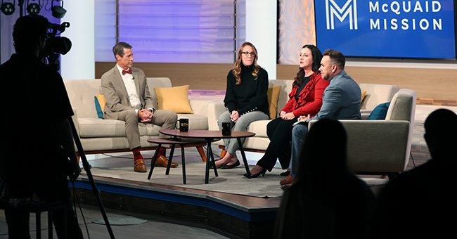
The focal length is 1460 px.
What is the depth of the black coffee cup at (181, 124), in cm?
1168.5
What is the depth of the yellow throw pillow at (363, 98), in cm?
1264.8
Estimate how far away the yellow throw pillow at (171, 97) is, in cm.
1401.5
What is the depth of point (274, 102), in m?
13.397
